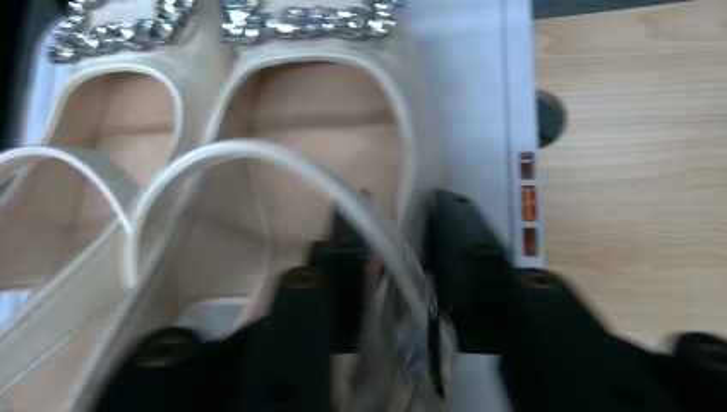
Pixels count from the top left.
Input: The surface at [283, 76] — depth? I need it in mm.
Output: approx. 144 mm
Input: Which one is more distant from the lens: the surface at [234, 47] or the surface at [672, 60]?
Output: the surface at [672, 60]
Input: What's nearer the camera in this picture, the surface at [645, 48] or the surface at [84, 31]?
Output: the surface at [84, 31]
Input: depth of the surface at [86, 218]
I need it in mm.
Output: approx. 150 mm
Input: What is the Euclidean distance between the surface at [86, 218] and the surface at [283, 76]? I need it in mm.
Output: approx. 99 mm
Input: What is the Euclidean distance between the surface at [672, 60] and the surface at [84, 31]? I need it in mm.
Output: approx. 363 mm
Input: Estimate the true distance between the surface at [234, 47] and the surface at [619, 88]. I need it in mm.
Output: approx. 285 mm
